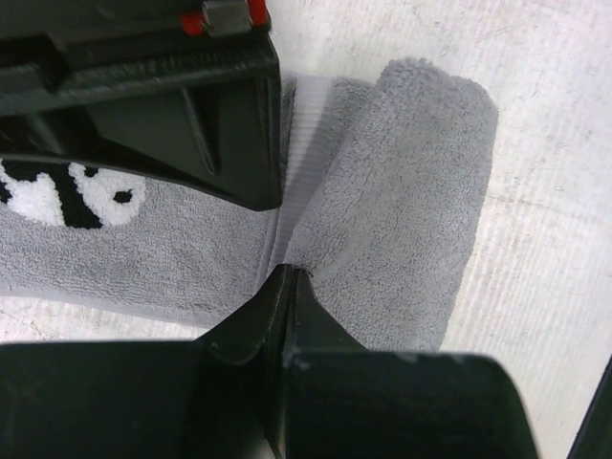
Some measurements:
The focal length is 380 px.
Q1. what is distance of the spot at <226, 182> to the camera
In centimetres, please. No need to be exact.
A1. The range from the camera to the spot at <226, 182> is 14 cm.

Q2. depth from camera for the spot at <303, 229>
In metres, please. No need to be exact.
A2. The depth of the spot at <303, 229> is 0.15 m.

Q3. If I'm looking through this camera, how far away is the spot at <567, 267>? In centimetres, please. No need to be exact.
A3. From the lens, the spot at <567, 267> is about 20 cm away.

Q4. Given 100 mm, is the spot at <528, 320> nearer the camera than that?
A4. no

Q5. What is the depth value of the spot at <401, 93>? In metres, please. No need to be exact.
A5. The distance between the lens and the spot at <401, 93> is 0.15 m.

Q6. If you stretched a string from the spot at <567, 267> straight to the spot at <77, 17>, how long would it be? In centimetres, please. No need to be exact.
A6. Measured in 3D, the distance from the spot at <567, 267> to the spot at <77, 17> is 23 cm.

